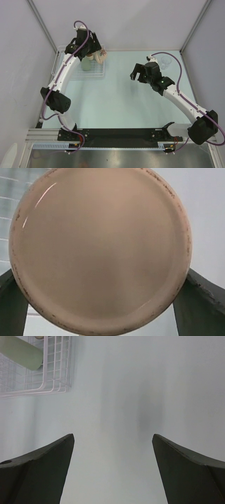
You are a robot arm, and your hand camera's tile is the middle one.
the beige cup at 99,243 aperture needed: 0.075m
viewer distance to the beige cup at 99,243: 0.114m
